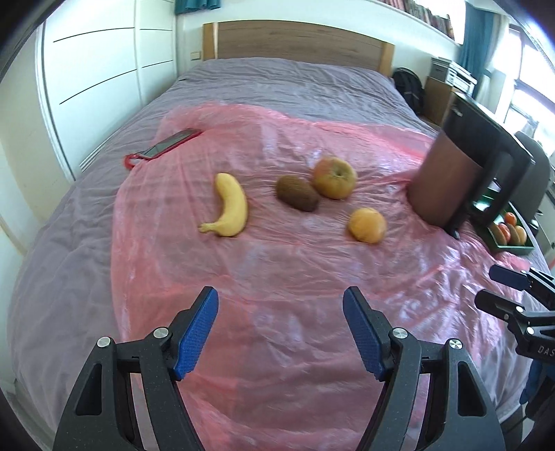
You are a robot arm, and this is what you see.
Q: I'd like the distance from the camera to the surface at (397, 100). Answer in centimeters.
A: 104.8 centimeters
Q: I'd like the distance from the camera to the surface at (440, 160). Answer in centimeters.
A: 26.0 centimeters
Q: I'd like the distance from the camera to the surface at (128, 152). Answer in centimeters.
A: 40.1 centimeters
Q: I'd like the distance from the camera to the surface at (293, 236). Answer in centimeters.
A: 25.9 centimeters
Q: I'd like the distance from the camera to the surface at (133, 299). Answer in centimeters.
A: 18.0 centimeters
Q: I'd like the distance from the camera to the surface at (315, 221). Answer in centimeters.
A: 28.4 centimeters
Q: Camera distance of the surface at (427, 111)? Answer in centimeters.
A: 136.3 centimeters
